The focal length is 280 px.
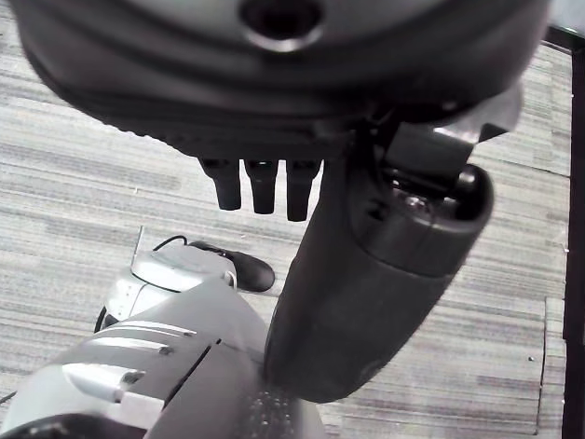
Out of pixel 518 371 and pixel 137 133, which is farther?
pixel 518 371

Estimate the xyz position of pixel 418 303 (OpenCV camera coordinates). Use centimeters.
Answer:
(3.5, 2.3, 7.7)

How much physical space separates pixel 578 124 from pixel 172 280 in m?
1.088

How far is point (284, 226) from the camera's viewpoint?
0.625m

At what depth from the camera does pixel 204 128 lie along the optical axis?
61mm

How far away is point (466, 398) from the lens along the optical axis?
0.619m

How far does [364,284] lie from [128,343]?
0.436 feet

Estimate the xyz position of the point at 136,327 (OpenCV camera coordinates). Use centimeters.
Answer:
(-9.0, 6.2, 15.9)

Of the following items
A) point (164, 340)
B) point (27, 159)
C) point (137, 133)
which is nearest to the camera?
point (137, 133)

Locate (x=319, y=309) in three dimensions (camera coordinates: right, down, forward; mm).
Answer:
(8, 29, 90)

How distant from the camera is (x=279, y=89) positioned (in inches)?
1.97

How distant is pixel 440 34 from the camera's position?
4.2cm

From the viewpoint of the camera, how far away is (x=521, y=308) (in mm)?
675

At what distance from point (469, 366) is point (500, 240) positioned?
0.315 metres

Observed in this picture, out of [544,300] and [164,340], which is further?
[544,300]

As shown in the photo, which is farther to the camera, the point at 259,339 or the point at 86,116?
the point at 86,116

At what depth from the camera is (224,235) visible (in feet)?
1.979

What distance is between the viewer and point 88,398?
10.5 centimetres

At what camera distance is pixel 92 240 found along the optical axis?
561 millimetres

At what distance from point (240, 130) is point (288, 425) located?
0.453 feet

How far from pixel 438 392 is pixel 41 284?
85.6 centimetres

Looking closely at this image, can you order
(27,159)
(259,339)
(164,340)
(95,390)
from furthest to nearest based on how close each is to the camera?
1. (27,159)
2. (259,339)
3. (164,340)
4. (95,390)

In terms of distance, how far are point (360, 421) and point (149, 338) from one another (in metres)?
0.600
